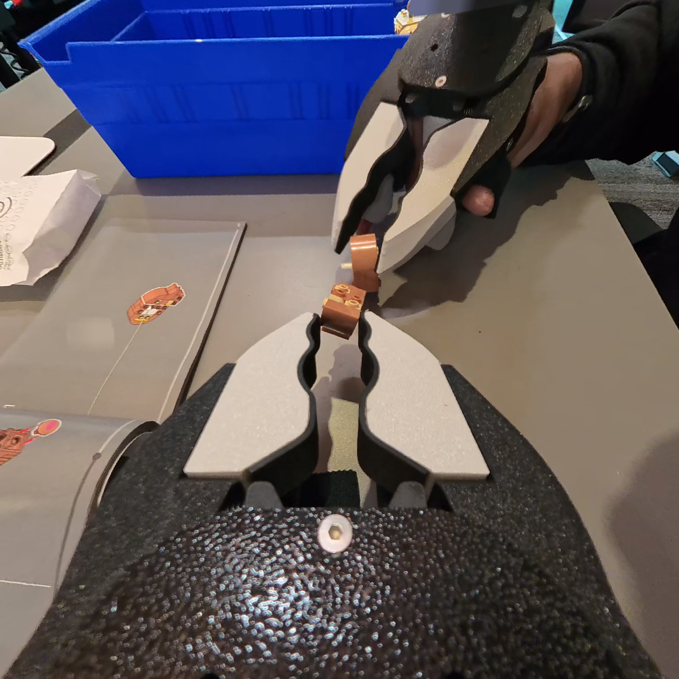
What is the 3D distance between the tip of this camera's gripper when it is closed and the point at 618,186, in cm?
226.5

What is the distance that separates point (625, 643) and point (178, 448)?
0.09 metres

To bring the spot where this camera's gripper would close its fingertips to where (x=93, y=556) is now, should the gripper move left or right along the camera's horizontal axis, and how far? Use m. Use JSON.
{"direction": "left", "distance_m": 0.042}

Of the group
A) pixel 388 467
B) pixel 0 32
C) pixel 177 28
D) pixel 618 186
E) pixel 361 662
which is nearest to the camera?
pixel 361 662

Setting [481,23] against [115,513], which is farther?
[481,23]

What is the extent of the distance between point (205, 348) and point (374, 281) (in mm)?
122

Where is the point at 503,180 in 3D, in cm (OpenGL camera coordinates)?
(9.9, 9.6, -17.2)

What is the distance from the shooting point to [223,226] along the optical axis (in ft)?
0.82

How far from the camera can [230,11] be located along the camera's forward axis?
321 mm

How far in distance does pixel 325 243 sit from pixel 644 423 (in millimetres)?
240

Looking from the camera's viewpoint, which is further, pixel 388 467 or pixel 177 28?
pixel 177 28

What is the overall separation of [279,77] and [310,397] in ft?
0.84

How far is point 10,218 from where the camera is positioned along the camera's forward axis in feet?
0.72

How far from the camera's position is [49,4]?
1446mm

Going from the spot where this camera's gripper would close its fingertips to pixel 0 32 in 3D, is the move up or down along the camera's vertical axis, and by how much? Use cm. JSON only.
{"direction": "up", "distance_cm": 130.9}

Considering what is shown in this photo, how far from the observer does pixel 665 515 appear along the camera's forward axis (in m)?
0.14

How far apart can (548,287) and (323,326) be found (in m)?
0.19

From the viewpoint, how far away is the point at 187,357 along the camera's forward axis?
0.18 metres

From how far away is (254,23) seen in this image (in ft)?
1.08

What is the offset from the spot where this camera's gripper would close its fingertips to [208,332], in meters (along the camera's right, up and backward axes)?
(-0.091, -0.006, -0.056)

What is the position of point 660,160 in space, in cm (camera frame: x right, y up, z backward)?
(188.7, 105.2, -167.7)

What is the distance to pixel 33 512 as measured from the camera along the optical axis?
115 mm

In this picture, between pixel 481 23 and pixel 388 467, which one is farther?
pixel 481 23

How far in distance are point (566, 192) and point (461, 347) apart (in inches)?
8.38

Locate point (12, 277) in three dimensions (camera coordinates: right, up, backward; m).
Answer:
(-0.238, 0.045, -0.207)

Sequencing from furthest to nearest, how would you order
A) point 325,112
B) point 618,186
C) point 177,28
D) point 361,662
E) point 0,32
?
point 618,186
point 0,32
point 177,28
point 325,112
point 361,662

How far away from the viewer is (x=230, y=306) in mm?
211
